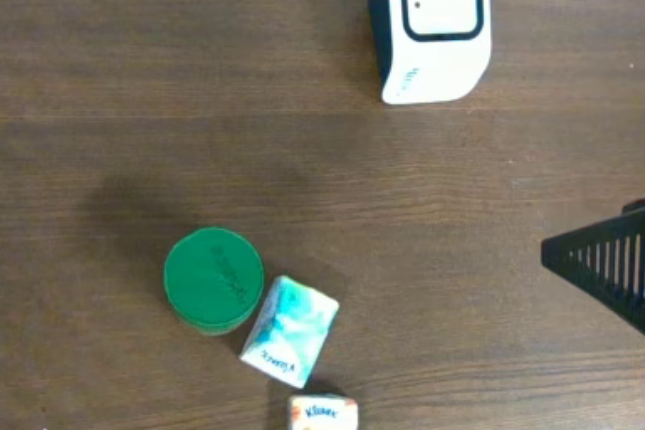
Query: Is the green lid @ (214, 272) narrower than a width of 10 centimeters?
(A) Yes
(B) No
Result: A
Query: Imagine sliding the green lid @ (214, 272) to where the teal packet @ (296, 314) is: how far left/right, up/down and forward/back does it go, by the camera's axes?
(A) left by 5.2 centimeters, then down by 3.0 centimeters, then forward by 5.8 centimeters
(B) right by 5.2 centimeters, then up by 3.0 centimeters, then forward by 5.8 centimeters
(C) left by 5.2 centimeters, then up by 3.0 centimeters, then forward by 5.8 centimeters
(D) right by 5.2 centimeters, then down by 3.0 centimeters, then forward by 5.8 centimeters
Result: D
